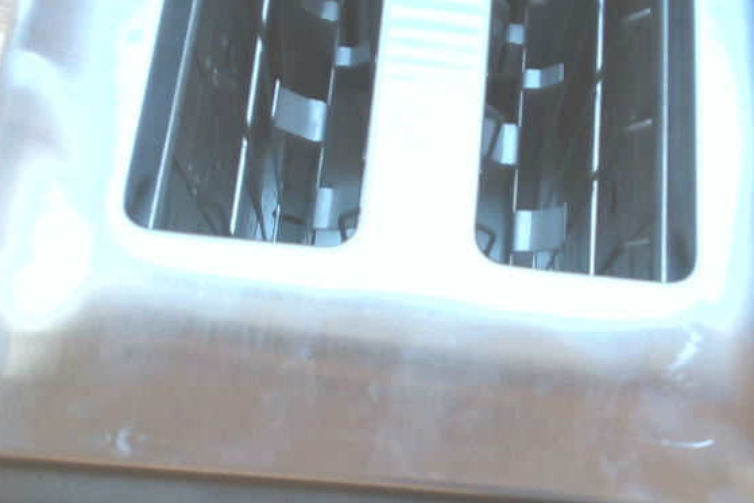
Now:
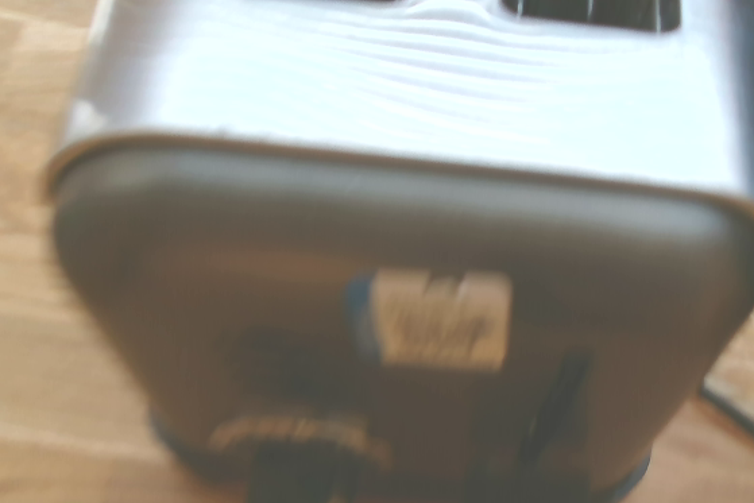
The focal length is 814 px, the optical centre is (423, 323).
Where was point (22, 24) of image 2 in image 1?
out of view
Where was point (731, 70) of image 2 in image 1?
out of view
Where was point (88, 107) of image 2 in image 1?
out of view
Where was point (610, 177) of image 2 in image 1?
out of view
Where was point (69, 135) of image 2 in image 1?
out of view
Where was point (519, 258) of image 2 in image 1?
out of view
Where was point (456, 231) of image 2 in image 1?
out of view
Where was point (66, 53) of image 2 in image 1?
out of view
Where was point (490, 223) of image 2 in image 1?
out of view
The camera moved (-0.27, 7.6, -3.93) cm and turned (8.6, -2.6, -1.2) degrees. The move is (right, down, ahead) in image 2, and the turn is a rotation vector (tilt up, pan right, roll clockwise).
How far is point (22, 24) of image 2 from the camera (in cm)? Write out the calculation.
In image 1: out of view, so can't triangulate
Estimated depth ≈ 38.0 cm
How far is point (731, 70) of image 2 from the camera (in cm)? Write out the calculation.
In image 1: out of view, so can't triangulate
Estimated depth ≈ 17.3 cm
